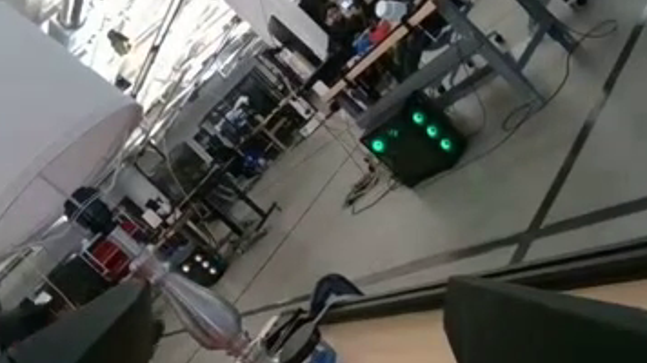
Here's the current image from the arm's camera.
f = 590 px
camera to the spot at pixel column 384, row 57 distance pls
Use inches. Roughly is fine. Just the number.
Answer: 135
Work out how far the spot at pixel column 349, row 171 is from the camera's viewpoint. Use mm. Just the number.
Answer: 4871
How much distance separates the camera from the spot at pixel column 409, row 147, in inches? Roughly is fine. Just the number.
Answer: 141
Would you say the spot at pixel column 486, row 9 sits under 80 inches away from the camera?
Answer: No.
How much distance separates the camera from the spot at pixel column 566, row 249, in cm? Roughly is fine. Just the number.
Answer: 211
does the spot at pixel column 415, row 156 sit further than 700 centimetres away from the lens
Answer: No.
